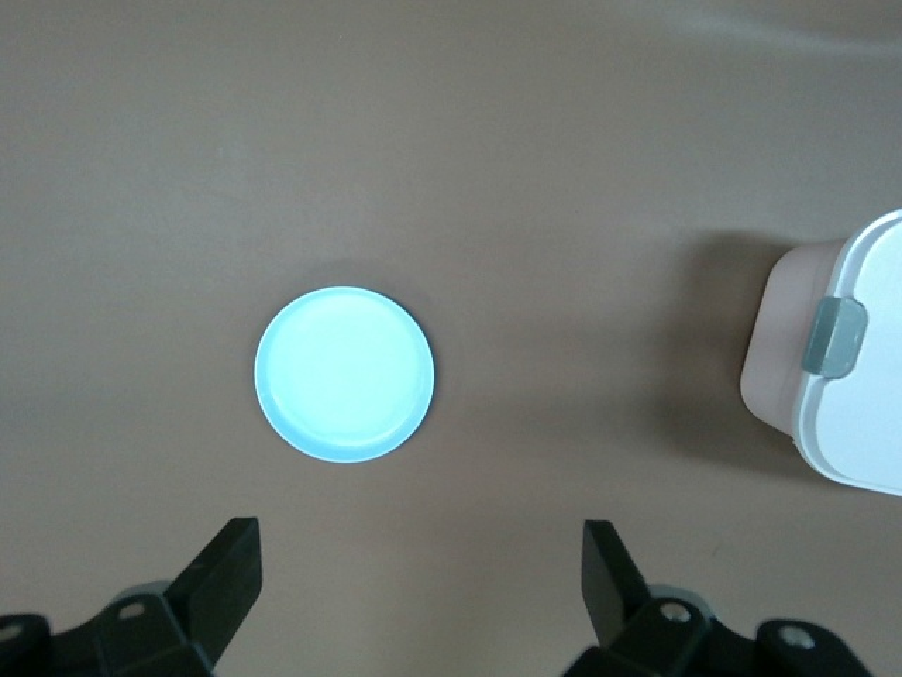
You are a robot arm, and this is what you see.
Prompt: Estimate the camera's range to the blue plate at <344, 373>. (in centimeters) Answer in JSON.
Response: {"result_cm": 58.2}

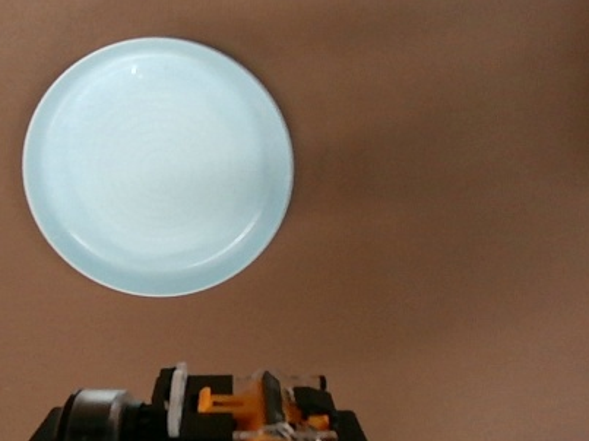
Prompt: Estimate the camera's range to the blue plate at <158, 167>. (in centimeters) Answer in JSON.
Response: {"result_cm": 40.8}

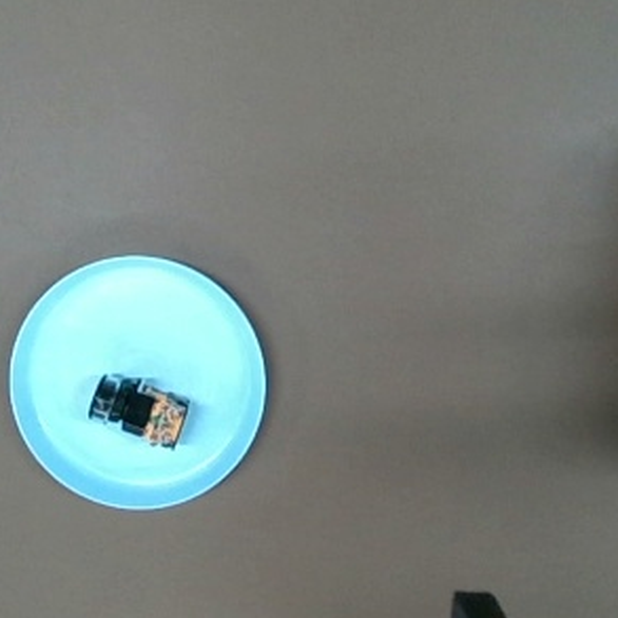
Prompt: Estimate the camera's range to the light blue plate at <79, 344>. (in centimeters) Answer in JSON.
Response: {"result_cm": 60.4}

